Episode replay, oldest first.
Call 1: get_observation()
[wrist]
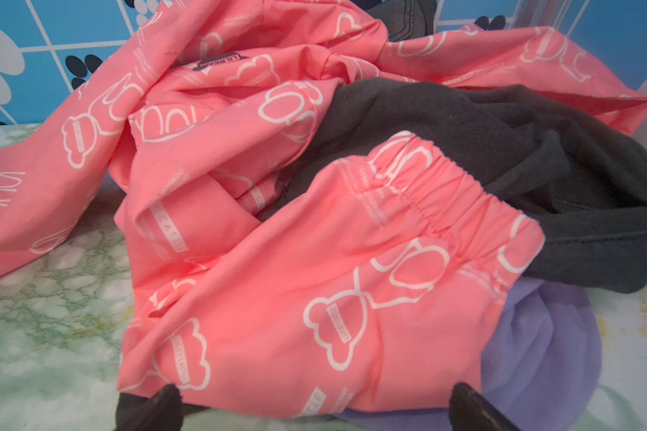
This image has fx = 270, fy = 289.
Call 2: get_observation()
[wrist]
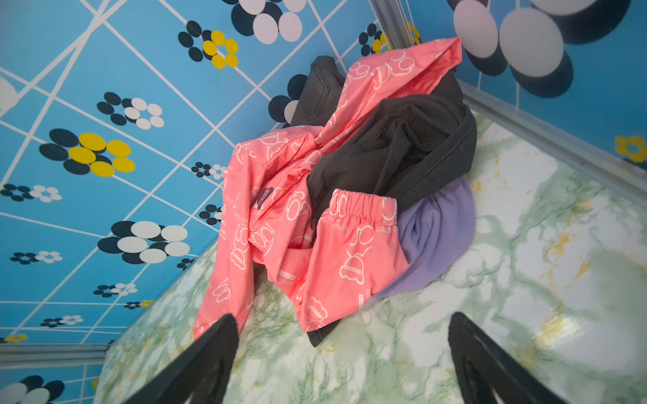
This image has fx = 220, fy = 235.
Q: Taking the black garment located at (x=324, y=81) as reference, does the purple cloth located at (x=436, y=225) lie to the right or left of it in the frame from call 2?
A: right
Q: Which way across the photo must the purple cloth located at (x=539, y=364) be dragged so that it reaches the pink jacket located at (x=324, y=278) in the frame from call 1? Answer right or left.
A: left
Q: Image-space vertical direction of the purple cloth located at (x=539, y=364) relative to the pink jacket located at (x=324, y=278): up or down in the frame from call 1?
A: down
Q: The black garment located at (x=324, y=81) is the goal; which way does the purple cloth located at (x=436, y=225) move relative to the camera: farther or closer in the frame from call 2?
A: farther
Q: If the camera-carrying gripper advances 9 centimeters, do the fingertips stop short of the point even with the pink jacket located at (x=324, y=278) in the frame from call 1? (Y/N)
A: N.
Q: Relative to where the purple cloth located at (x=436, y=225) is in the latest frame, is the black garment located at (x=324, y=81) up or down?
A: up
